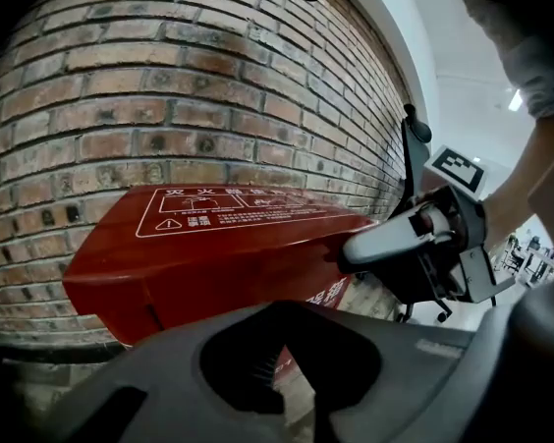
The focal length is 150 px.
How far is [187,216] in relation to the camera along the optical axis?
114 millimetres

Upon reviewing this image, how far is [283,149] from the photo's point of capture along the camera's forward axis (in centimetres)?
37.1

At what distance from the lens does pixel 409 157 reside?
57.3 centimetres

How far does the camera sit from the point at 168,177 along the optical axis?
24.5 centimetres

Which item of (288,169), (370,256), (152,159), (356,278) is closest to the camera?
(370,256)

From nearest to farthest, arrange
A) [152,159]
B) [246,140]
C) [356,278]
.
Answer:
[152,159]
[246,140]
[356,278]

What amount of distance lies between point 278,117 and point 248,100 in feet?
0.282

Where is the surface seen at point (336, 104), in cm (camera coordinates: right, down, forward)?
(19.8, -39.9, 41.3)

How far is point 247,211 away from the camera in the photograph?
0.485 feet

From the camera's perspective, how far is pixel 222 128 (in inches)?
10.65

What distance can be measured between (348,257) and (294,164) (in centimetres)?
34.2

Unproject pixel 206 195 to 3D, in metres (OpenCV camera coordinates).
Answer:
(-0.085, -0.032, 0.170)

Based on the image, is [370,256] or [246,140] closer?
[370,256]

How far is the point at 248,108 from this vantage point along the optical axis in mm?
282

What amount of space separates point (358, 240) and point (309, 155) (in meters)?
0.373

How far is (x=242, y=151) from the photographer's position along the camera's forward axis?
12.35 inches

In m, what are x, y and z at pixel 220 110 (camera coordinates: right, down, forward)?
(-0.114, -0.226, 0.254)

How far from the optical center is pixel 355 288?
0.780 meters

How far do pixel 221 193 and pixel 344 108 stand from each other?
549 mm

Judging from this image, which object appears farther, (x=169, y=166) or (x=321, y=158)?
(x=321, y=158)

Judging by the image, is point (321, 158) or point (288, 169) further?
point (321, 158)

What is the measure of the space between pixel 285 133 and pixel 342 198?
15.56 inches

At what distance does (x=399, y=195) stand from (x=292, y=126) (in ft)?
5.016
